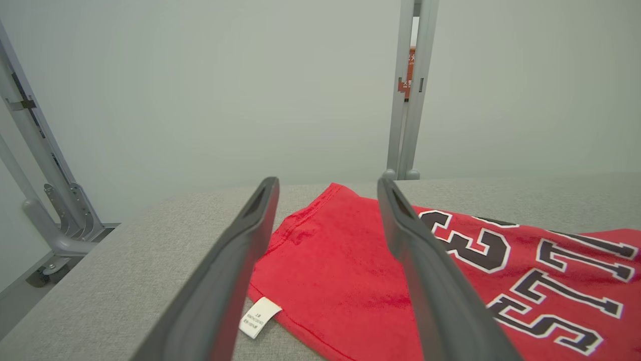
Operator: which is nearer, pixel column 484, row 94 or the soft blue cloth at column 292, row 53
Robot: I can't tell, because I don't see any soft blue cloth.
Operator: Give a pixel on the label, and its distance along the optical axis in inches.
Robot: column 259, row 316, 8.6in
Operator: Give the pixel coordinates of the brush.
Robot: I don't see the brush anywhere in the frame.
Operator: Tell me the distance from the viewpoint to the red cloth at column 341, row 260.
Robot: 10.4in.
